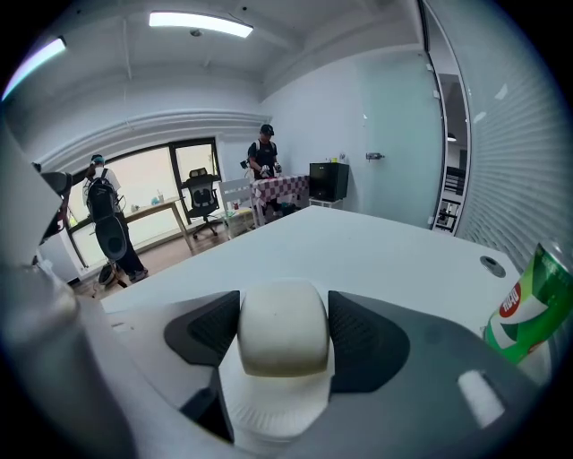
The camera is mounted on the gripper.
Question: Work out how far the spot at (236,185) is from the camera's viewpoint.
Answer: 4.8 feet

Question: Work out how far the spot at (310,138) is from the camera's viewpoint.
Answer: 6.5 feet

Question: Work out how far the spot at (168,172) is from the camera's viewpoint.
Answer: 6.7 feet

Question: Work out how far the spot at (193,205) is from the camera's viewpoint.
Answer: 7.5 feet

Question: Work out how far the spot at (370,190) is from the camera's viewpoint.
Answer: 5.3 feet

